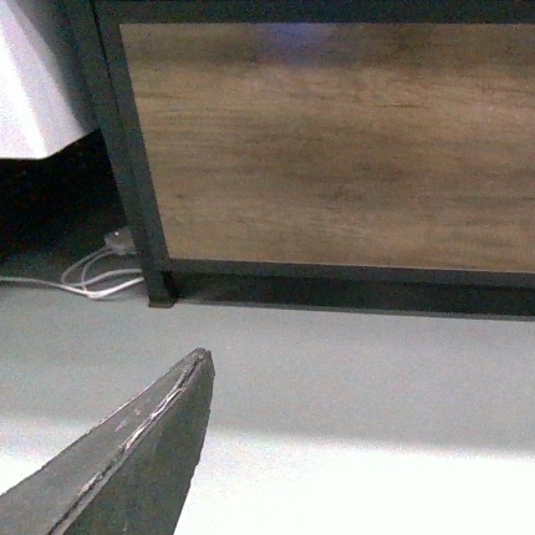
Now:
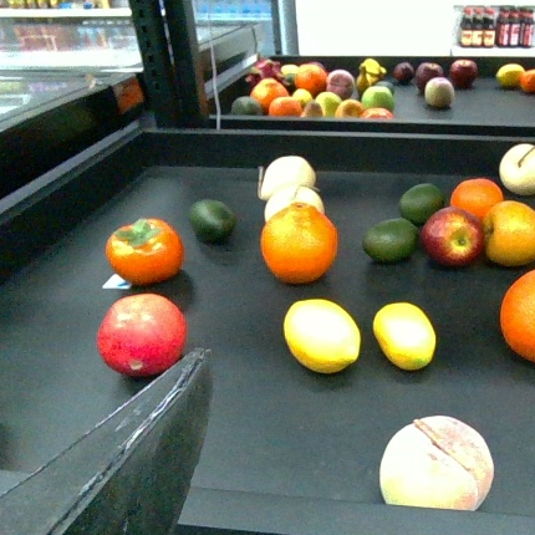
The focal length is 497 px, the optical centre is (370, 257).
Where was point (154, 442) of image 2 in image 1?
on the gripper
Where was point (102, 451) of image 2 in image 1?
on the gripper
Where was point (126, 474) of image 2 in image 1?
on the gripper
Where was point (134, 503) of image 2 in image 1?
on the gripper
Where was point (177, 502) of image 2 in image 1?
on the gripper
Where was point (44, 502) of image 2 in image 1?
on the gripper
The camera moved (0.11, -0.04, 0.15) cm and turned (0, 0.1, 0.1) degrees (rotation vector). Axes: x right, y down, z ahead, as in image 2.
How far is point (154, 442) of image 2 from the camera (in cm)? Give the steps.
Same point in image 1: it moves with the camera, so can't triangulate
Depth by eye ≈ 7.7 cm
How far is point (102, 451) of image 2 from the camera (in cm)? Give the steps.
Same point in image 1: it moves with the camera, so can't triangulate
Depth by eye ≈ 7.0 cm
